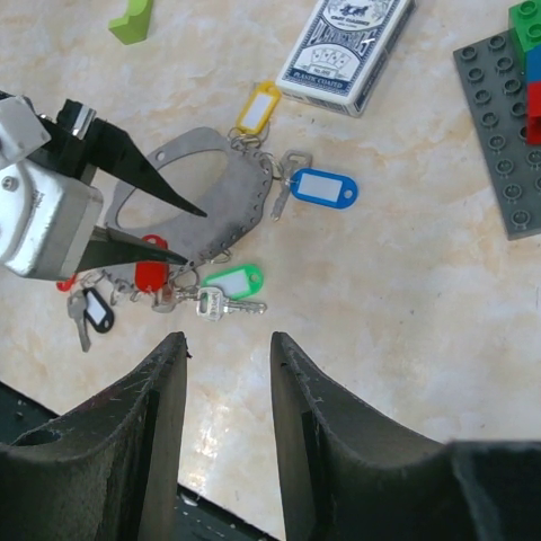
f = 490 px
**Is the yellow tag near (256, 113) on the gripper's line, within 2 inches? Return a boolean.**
False

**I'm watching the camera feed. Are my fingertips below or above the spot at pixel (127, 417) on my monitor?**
In the picture, the fingertips are above the spot at pixel (127, 417).

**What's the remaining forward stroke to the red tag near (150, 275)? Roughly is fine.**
Roughly 6 inches ahead of the tips.

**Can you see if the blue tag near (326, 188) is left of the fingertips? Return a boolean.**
False

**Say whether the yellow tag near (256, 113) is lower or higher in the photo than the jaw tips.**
The yellow tag near (256, 113) is higher in the photo.

